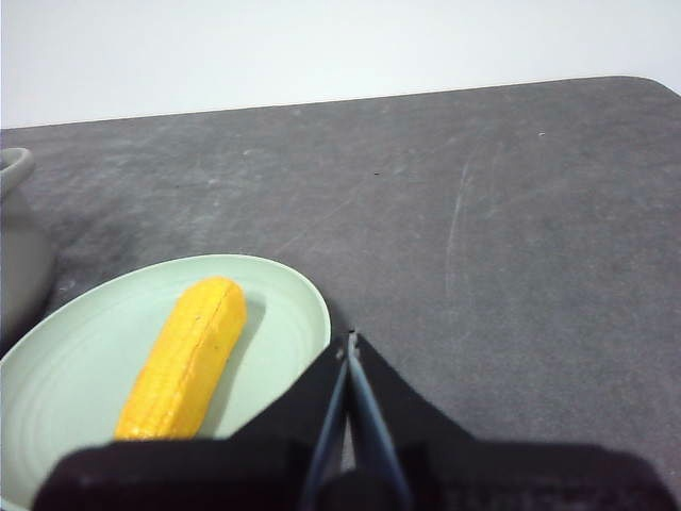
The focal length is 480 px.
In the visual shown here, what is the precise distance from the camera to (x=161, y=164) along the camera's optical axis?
1.962ft

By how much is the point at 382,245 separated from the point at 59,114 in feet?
2.24

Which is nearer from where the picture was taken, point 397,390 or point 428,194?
point 397,390

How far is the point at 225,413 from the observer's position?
26.2cm

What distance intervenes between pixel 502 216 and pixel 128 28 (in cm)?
62.4

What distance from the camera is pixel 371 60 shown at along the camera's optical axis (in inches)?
27.77

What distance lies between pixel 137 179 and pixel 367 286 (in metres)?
0.36

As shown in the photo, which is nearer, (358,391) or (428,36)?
(358,391)

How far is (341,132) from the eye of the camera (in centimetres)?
62.3

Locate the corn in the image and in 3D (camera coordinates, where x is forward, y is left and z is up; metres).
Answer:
(186, 358), at (0.251, 0.085, -0.054)

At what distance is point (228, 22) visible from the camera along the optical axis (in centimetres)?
69.3

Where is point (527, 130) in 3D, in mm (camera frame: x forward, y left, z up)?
(553, -205, 142)

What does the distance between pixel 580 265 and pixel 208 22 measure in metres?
0.61

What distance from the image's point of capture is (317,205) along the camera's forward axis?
1.503 feet

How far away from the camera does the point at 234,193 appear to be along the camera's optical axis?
0.51 meters

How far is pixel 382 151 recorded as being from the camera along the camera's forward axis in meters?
0.55

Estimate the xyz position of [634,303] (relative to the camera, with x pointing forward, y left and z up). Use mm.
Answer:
(299, -177, -31)

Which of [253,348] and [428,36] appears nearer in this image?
[253,348]
